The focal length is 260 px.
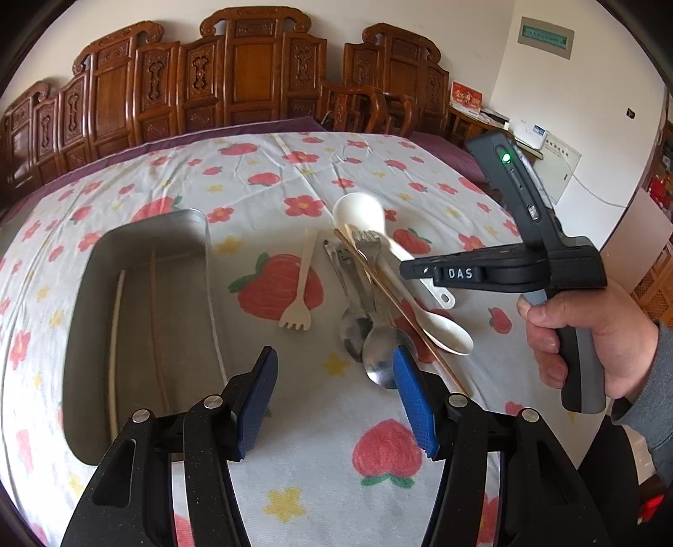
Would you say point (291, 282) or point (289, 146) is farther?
point (289, 146)

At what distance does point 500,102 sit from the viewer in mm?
1272

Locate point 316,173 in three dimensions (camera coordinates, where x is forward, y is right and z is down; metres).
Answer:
(0.397, -0.032, -0.185)

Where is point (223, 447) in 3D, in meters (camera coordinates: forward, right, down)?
(0.063, -0.035, 0.049)

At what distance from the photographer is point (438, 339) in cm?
20.8

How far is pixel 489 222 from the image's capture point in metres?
0.39

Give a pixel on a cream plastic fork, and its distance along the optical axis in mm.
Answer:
[299,286], 228 mm

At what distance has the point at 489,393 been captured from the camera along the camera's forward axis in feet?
0.60

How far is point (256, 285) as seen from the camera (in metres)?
0.23

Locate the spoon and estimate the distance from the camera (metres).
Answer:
(362, 213), 0.294 metres

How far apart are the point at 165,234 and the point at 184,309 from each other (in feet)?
0.26

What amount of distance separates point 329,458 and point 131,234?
25.8cm

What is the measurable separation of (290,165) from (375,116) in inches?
17.67

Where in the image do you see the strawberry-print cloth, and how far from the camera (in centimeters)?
(295, 168), 40.2 centimeters

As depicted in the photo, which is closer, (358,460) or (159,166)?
(358,460)

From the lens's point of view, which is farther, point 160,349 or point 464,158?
point 464,158

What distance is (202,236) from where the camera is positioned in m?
0.22

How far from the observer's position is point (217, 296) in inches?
8.42

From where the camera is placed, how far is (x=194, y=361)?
17.0 cm

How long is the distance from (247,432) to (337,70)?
1.46m

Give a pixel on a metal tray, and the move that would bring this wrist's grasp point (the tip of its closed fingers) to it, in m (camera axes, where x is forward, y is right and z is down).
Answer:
(177, 320), offset (0.059, -0.135, -0.006)

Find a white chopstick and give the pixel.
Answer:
(113, 336)
